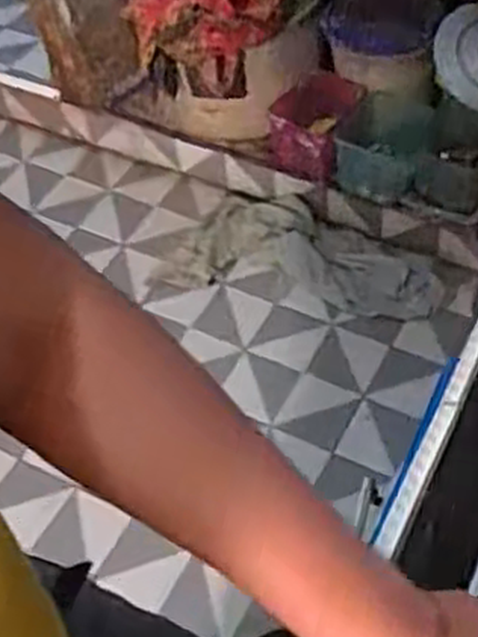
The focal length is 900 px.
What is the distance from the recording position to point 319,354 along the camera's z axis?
6.085 ft

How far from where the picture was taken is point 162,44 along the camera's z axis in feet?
5.89

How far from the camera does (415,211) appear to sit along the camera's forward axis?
6.195ft

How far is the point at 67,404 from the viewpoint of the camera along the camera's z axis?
1.335 feet

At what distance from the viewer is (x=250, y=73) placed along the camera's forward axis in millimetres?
2095

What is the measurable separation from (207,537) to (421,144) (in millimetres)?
1565

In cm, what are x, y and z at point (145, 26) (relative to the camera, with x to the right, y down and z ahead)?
(-19.3, -60.8, 185.3)

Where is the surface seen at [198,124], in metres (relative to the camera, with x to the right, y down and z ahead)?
(-0.096, -0.469, 2.159)

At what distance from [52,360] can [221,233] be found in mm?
1621

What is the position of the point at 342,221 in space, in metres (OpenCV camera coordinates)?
(0.239, -0.225, 2.053)

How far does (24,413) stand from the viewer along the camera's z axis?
1.390 feet

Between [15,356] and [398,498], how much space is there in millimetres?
402

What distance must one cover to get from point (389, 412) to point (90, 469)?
135.2 cm

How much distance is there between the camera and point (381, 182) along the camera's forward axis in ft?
6.33

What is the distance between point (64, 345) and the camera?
0.39 meters

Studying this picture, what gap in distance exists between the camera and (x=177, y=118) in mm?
2185
